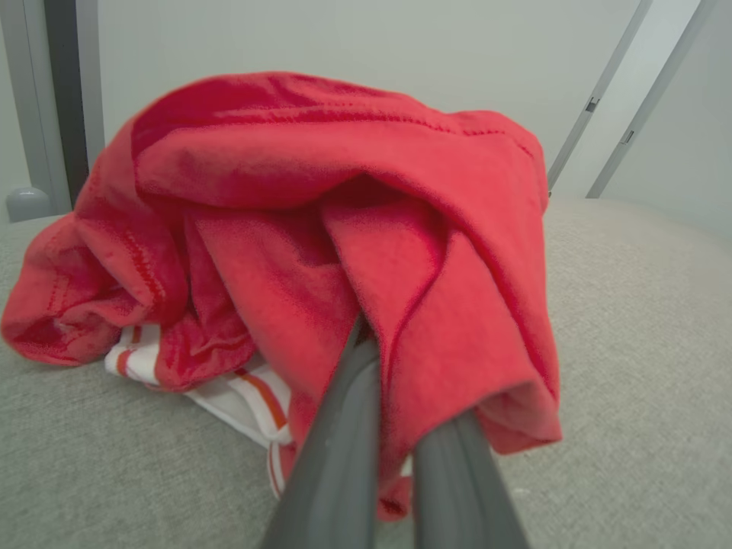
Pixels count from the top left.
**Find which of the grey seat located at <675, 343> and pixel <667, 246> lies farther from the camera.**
pixel <667, 246>

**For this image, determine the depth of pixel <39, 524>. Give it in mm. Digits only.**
106

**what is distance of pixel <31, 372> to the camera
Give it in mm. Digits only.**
143

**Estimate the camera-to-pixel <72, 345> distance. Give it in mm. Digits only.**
149

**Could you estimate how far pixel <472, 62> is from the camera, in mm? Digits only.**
650

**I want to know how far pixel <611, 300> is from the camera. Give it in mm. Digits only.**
278

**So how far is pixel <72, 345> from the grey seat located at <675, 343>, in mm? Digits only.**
355

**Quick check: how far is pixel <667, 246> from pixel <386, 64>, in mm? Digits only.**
479

